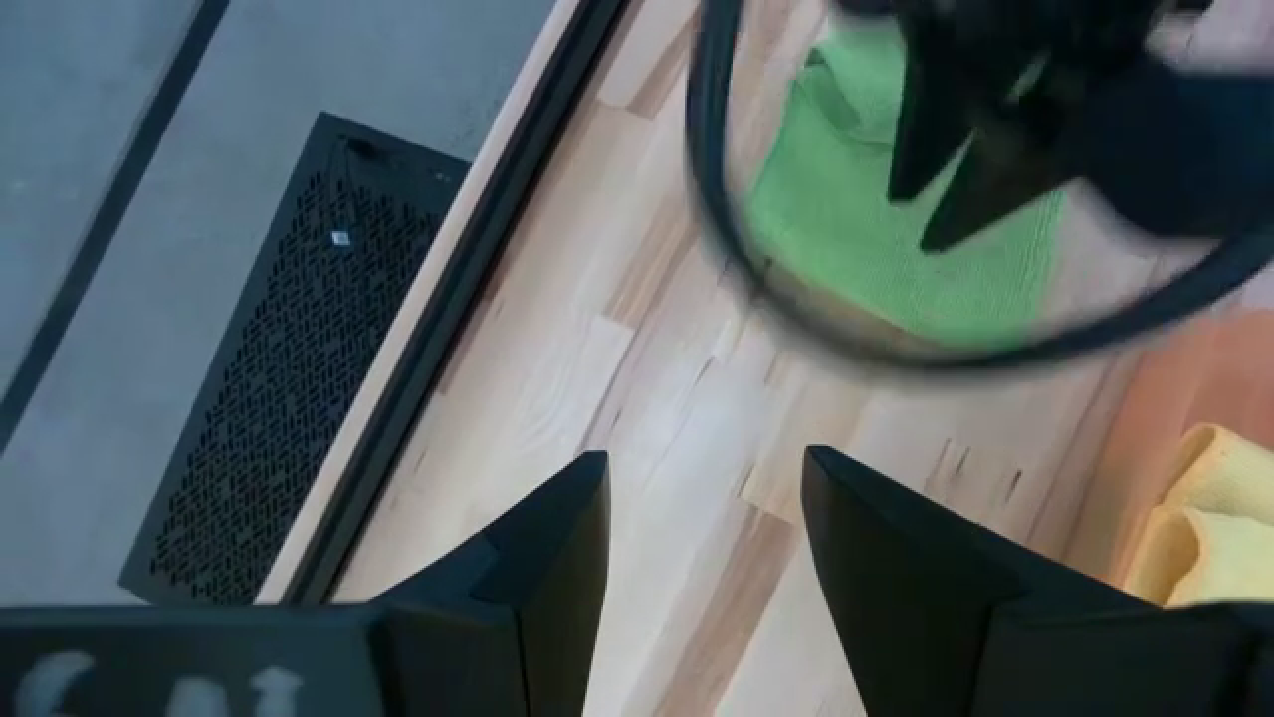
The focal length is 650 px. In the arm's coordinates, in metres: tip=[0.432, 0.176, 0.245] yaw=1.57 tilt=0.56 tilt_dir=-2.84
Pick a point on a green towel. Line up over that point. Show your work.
Green towel: pixel (962, 295)
Going straight down, the gripper lands at: (748, 480)
Gap right in the picture ≈ 0.115 m
Gap up in the picture ≈ 0.094 m
Picture right, in the arm's axes = (cos(yaw), sin(yaw)) = (cos(1.57), sin(1.57)) = (0.001, 1.000)
Picture up, in the arm's axes = (-sin(yaw), cos(yaw)) = (-1.000, 0.001)
Move = gap right * picture right + gap up * picture up = 0.115 * (0.001, 1.000) + 0.094 * (-1.000, 0.001) = (-0.094, 0.115) m
New position = tip + move = (0.432, 0.176) + (-0.094, 0.115) = (0.338, 0.291) m
Length of the move = sqrt((-0.094)^2 + 0.115^2) = 0.149 m
Lined up already (within 0.02 m)? 0.149 >= 0.02, so no
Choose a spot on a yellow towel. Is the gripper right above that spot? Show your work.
Yellow towel: pixel (1205, 546)
Going straight down, the gripper lands at: (748, 480)
Gap right in the picture ≈ 0.175 m
Gap up in the picture ≈ -0.026 m
Picture right, in the arm's axes = (cos(yaw), sin(yaw)) = (cos(1.57), sin(1.57)) = (0.001, 1.000)
Picture up, in the arm's axes = (-sin(yaw), cos(yaw)) = (-1.000, 0.001)
Move = gap right * picture right + gap up * picture up = 0.175 * (0.001, 1.000) + (-0.026) * (-1.000, 0.001) = (0.026, 0.175) m
New position = tip + move = (0.432, 0.176) + (0.026, 0.175) = (0.458, 0.351) m
Length of the move = sqrt(0.026^2 + 0.175^2) = 0.177 m
Lined up (within 0.02 m)? 0.177 >= 0.02, so no
